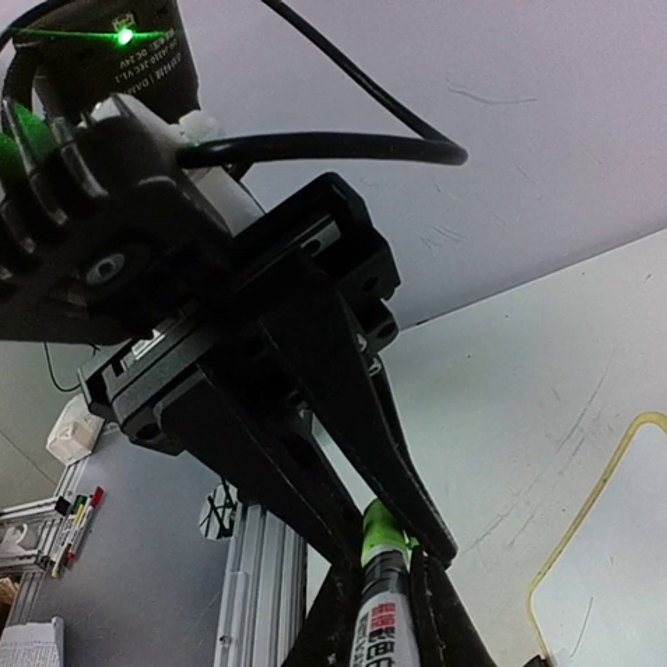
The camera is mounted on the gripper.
**Question:** What's the approach-axis offset to the yellow-rimmed whiteboard at [664, 579] from the fingertips?
**Answer:** 6.4cm

**Question:** How much do the fingers need to go left or right to get in line with the yellow-rimmed whiteboard at [664, 579]?
**Answer:** 14.9cm right

**Question:** Tell me the sideways distance I'd have to cover to line up with the green marker at [385, 646].
**Answer:** 0.2cm left

**Question:** Gripper-frame vertical error to the yellow-rimmed whiteboard at [664, 579]?
**Answer:** 12.0cm down

**Question:** So how far away from us is the green marker at [385, 646] in this picture?
**Answer:** 6.3cm

